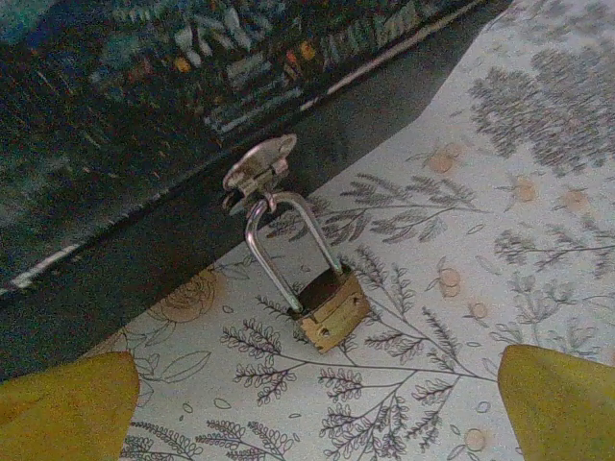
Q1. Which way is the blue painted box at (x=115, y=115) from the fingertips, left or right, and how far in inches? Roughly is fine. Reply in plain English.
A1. The lateral offset of the blue painted box at (x=115, y=115) from the gripper fingertips is 2 inches to the left.

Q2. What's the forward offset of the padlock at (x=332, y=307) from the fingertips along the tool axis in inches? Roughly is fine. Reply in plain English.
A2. Counting only the direction the gripper points, the padlock at (x=332, y=307) is ahead of the jaw tips by 2 inches.

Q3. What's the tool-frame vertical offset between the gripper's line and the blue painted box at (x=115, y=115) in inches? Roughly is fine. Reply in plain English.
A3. The TCP, moving up or down in the tool frame to center on the blue painted box at (x=115, y=115), needs to go 2 inches up.

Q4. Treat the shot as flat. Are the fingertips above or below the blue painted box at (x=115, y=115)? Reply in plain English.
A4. In the shot, the fingertips are below the blue painted box at (x=115, y=115).

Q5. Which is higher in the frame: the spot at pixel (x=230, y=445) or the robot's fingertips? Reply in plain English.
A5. In the frame, the robot's fingertips appear higher than the spot at pixel (x=230, y=445).

